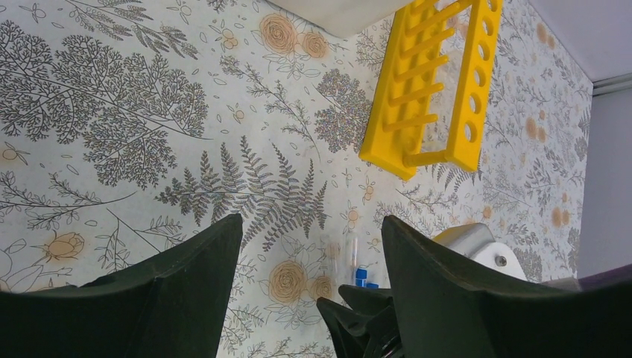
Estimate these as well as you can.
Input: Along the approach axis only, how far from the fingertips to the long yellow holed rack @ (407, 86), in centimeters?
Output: 25.2
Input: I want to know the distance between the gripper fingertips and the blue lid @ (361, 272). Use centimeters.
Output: 20.5
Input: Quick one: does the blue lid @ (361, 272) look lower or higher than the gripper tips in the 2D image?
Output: lower
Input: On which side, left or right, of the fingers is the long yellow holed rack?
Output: right
